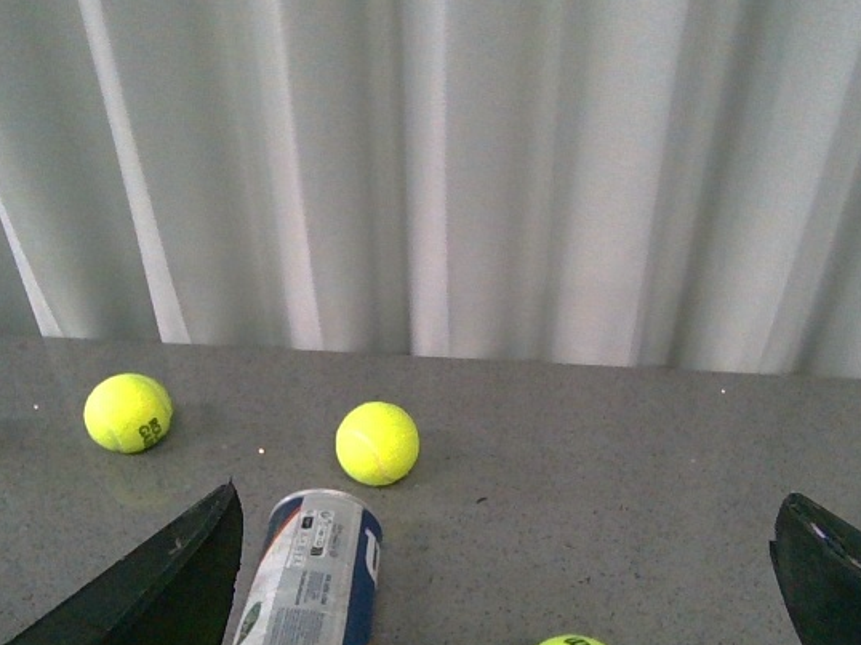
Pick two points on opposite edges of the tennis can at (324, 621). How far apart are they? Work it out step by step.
Actual size ≈ 7.3 cm
Endpoints: (242, 611), (372, 628)
Apparent size = √((372 − 242)² + (628 − 611)²) = 131 px
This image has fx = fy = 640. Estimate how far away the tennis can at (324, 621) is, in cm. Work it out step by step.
Depth = focal length × actual size / apparent size = 640 × 7.3 / 131 = 35.7 cm
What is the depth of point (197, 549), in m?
0.084
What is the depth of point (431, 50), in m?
0.552
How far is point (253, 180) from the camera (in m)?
0.661
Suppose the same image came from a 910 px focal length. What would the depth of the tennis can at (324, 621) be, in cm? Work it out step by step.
Depth = focal length × actual size / apparent size = 910 × 7.3 / 131 = 50.7 cm
